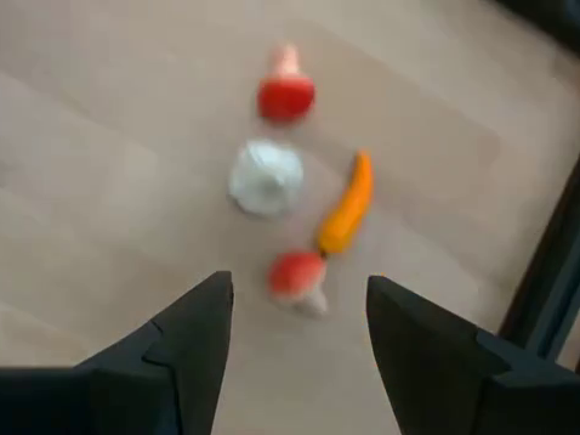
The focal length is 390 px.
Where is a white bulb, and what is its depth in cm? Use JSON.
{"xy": [265, 178], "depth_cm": 18.0}
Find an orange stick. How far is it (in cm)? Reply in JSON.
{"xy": [348, 205], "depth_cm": 19.3}
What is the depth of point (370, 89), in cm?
20.5
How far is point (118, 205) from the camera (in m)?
0.19
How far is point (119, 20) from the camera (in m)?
0.19
